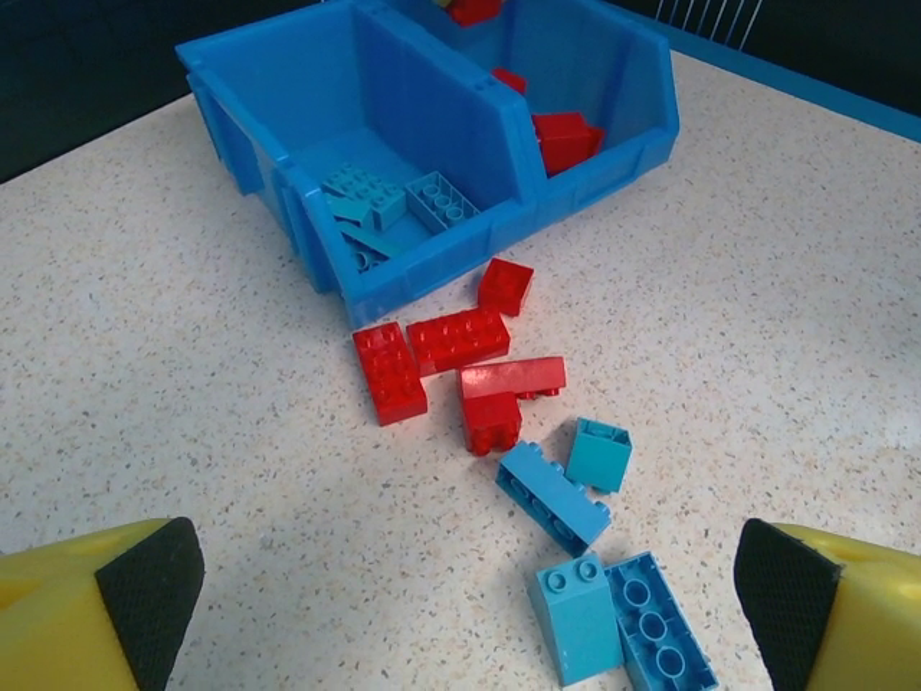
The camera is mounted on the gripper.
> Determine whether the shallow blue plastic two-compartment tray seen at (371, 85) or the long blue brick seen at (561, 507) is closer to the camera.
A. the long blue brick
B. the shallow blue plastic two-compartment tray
A
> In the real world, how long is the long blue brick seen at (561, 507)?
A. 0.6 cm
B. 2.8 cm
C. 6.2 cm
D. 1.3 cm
C
